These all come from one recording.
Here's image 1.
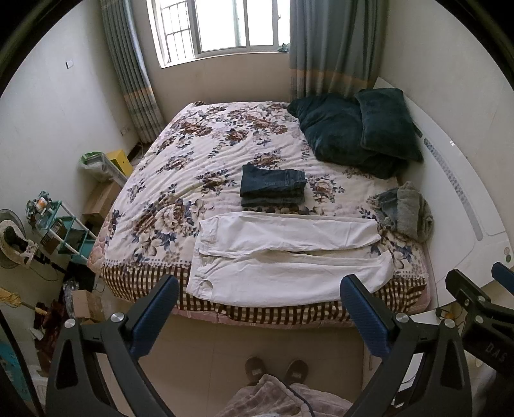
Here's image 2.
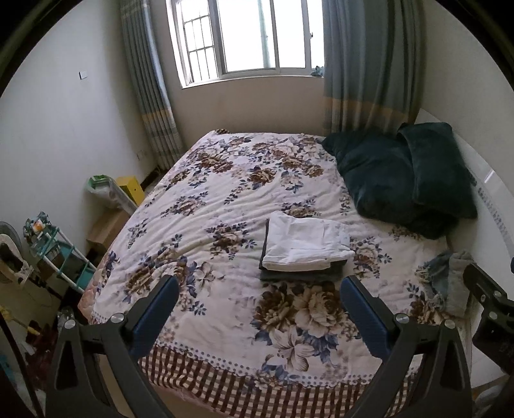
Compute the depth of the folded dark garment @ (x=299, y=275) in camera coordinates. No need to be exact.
~0.72 metres
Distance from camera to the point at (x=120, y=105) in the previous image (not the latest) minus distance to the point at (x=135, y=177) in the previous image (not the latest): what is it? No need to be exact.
~0.57 metres
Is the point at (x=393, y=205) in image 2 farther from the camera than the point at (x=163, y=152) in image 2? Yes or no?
no
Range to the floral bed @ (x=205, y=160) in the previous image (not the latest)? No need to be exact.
~1.25 metres
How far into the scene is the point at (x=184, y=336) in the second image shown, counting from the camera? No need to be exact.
~0.58 metres
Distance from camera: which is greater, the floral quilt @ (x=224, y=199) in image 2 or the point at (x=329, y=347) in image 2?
the floral quilt @ (x=224, y=199) in image 2
